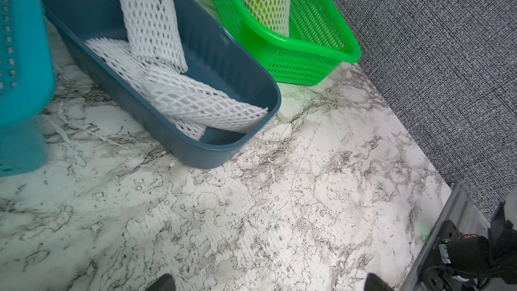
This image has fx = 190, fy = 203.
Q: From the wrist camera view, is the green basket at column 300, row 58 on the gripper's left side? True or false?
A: False
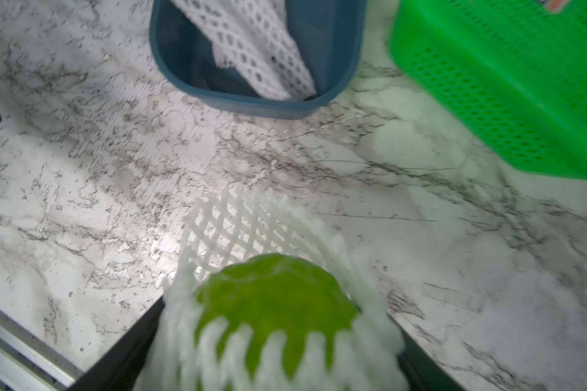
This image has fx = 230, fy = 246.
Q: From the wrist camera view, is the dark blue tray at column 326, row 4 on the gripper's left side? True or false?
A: False
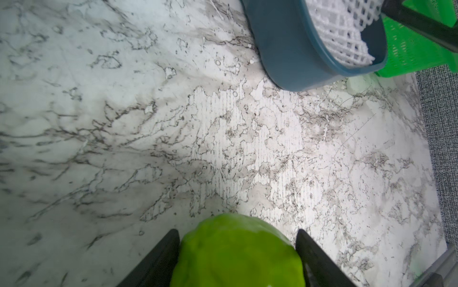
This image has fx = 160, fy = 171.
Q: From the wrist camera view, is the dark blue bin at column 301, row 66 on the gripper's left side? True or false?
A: False
